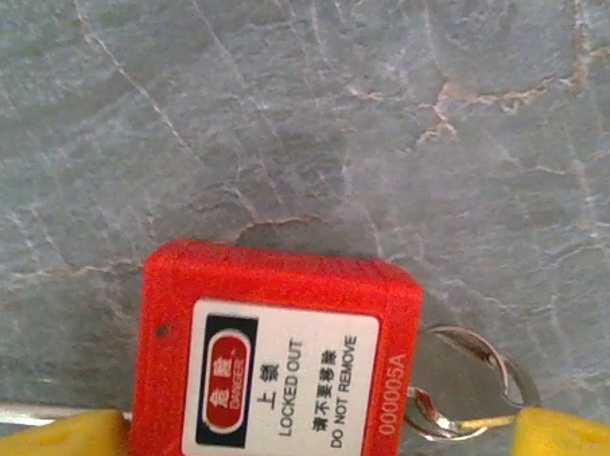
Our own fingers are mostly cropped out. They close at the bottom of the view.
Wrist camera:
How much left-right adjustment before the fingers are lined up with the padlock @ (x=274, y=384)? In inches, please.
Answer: 0.3 inches to the left
